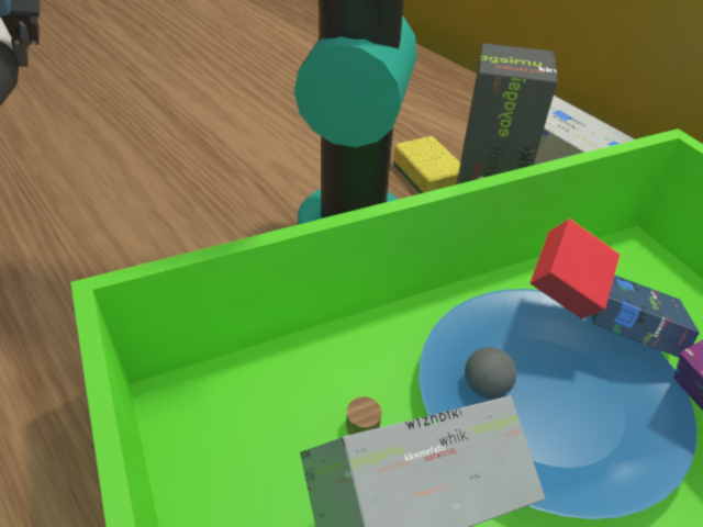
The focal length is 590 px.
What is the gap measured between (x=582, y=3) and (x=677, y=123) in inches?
8.38

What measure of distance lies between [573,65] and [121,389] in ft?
2.547

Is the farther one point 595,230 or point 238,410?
point 595,230

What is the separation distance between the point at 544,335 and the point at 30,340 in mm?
476

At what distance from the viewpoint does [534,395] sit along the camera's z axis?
50.7cm

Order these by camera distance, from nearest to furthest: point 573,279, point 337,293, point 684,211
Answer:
point 573,279
point 337,293
point 684,211

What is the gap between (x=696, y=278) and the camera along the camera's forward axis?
0.626 meters

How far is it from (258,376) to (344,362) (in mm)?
77

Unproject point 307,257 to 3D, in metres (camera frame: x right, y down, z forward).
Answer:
(-0.037, -0.005, 0.497)

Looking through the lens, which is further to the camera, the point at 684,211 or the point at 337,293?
the point at 684,211

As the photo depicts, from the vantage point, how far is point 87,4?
1.133 meters

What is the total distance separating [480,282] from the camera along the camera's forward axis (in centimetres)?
61.1

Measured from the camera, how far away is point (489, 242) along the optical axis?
0.589m

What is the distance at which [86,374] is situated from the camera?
0.373 m

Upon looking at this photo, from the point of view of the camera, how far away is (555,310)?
565 millimetres

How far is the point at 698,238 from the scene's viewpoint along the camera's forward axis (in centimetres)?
61.8

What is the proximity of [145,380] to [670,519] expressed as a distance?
429 mm

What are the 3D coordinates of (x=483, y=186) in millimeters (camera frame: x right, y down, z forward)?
(120, -70, 535)

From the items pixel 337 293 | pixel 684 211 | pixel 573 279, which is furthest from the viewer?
pixel 684 211

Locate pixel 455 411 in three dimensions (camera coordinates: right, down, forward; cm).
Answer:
(6.3, 9.0, 36.0)

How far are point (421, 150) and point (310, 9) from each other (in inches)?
22.45

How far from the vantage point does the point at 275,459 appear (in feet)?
1.514
